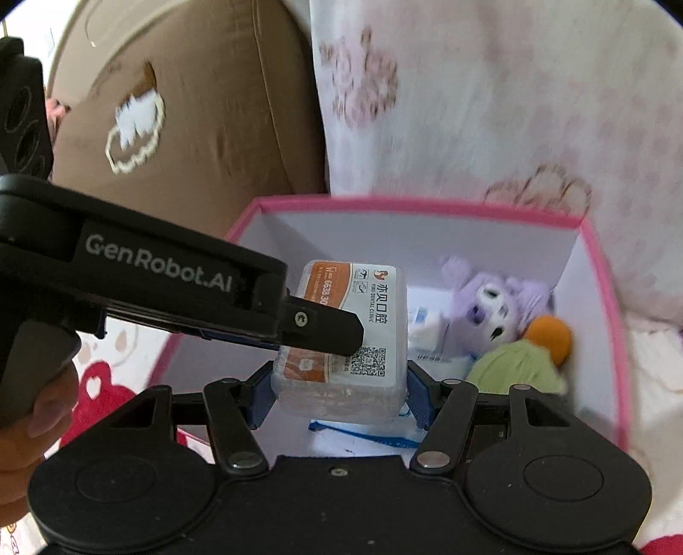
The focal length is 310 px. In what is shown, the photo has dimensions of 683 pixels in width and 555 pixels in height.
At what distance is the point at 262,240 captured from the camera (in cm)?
28.7

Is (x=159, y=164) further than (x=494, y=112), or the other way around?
(x=159, y=164)

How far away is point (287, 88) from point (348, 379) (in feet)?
0.792

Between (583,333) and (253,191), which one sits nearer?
(583,333)

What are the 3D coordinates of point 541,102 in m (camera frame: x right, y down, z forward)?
(0.142, -0.135, 0.161)

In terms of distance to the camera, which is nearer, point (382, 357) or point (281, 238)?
point (382, 357)

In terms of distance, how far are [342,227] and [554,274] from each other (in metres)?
0.194

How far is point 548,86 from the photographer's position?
15.1 centimetres

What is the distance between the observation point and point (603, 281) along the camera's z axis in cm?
15.8

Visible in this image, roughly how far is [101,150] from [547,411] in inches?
19.85

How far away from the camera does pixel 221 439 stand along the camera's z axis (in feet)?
0.209

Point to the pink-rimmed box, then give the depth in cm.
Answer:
(598, 273), 16.6 cm

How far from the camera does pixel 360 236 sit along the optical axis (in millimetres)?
274

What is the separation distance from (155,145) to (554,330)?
0.407m

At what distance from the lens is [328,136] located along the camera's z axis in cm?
25.2

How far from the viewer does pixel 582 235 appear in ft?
0.621

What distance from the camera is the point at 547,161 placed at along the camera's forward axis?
18.6 centimetres

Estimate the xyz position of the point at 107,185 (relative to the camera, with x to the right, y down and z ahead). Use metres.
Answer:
(-0.310, -0.147, 0.328)
